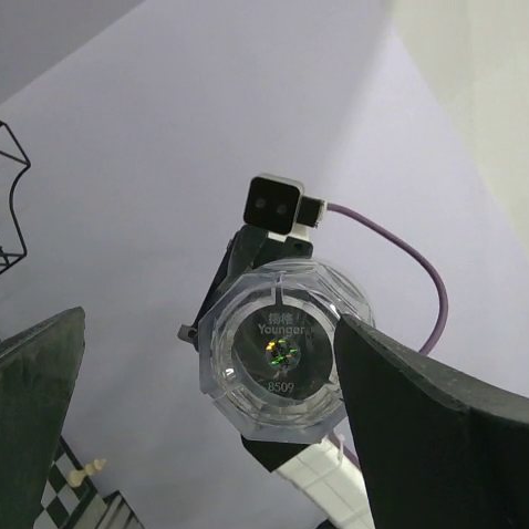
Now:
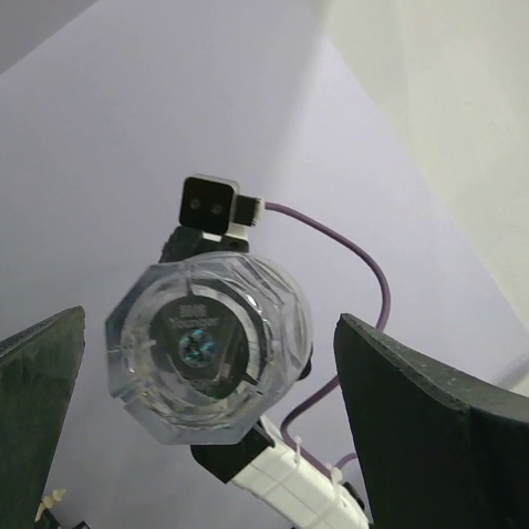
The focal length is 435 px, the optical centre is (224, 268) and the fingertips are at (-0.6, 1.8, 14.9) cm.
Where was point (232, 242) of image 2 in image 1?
[297, 244]
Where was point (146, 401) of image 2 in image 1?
[233, 398]
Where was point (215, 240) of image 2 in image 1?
[279, 240]
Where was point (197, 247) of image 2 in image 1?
[263, 246]
